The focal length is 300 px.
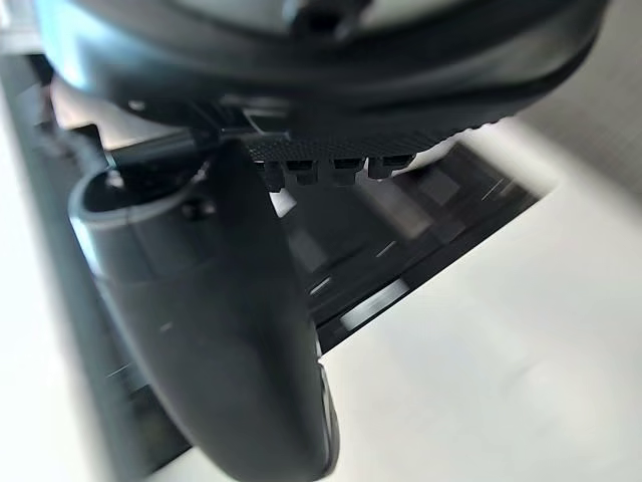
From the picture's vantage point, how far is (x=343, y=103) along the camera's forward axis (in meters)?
0.050

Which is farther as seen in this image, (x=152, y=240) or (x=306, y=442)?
(x=306, y=442)

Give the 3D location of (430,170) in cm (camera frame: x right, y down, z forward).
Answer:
(15.4, -11.3, 44.3)

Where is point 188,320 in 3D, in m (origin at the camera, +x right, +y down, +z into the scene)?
(-0.023, 0.012, 0.050)

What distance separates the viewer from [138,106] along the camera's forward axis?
1.85 inches

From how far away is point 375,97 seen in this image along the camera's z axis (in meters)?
0.050

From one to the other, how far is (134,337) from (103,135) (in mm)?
33

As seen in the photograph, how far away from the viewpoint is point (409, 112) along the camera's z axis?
5.4 cm

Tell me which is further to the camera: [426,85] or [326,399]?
[326,399]

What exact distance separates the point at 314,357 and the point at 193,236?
0.130ft

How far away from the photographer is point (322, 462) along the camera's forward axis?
2.83 inches

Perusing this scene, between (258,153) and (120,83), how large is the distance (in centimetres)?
3.2

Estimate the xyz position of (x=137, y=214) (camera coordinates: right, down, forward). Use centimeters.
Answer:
(-2.7, -0.5, 4.4)

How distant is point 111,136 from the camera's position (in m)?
0.048

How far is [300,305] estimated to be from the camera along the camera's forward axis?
0.209ft

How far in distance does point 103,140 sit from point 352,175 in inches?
2.52

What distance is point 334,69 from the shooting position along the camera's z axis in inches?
1.77

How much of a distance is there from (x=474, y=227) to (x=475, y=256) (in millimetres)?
52

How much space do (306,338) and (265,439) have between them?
0.021 m

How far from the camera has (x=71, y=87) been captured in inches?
1.84

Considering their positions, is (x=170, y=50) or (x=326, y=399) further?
(x=326, y=399)
